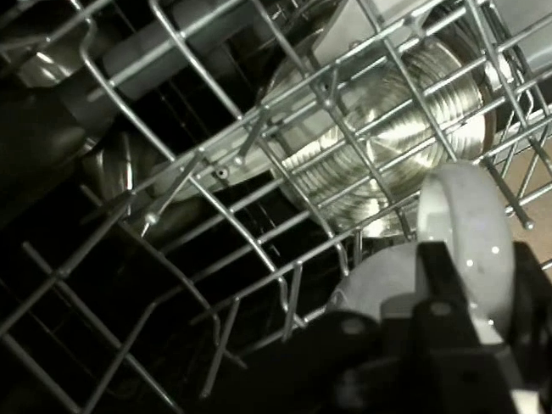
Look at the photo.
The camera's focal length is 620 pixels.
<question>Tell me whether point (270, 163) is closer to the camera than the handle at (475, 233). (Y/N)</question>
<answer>N.</answer>
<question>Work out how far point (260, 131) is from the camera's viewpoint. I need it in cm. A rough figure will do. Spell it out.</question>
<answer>Thirty-four centimetres.</answer>
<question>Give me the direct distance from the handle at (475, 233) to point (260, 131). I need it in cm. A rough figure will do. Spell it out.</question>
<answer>Twenty centimetres.</answer>
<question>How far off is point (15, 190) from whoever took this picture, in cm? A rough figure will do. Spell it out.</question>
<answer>Thirty centimetres.</answer>
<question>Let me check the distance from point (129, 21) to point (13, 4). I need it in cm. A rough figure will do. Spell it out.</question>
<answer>Six centimetres.</answer>
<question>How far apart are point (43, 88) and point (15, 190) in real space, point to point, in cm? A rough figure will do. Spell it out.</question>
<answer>Six centimetres.</answer>
